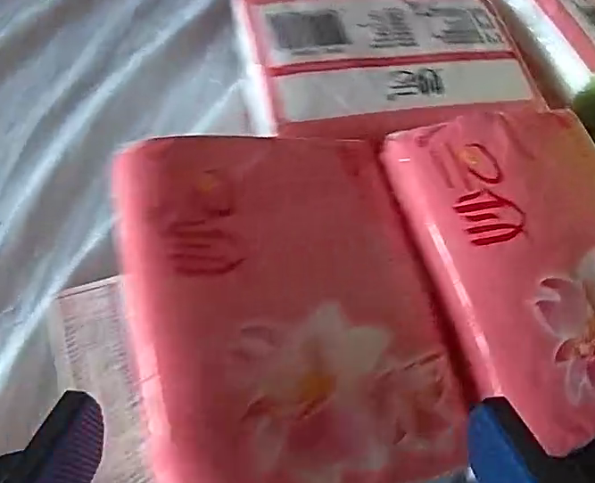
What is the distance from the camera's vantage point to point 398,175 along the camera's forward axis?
16.8 centimetres

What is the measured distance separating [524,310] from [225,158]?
9.7 centimetres

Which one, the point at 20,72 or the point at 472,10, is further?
the point at 20,72

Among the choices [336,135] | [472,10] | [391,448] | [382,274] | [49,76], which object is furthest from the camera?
[49,76]

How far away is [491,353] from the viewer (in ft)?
0.465

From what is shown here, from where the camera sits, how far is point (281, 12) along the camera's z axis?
20.1cm

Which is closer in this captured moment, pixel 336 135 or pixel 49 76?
pixel 336 135

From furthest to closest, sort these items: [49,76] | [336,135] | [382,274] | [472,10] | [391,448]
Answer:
[49,76] > [472,10] > [336,135] > [382,274] > [391,448]

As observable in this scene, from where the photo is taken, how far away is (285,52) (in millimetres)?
192

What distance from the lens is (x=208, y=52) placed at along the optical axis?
258 mm

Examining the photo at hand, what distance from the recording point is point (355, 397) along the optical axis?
13.4 cm

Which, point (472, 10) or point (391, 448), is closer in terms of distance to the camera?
point (391, 448)

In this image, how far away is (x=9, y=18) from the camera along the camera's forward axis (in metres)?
0.269

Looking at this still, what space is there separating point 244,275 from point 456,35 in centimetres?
13.6

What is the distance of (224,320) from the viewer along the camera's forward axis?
0.135 metres

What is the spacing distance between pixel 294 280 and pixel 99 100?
15.4cm

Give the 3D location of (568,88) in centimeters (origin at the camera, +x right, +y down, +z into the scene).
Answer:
(11.7, -6.6, 21.0)

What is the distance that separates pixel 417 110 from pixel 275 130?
0.168ft

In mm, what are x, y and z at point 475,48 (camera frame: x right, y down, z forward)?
(72, -77, 202)

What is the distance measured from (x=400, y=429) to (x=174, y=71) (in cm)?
19.5

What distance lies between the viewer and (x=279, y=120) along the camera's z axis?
0.181 m

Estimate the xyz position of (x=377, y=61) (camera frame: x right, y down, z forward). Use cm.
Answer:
(3.0, -6.6, 19.4)

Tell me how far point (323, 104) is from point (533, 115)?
0.076 metres
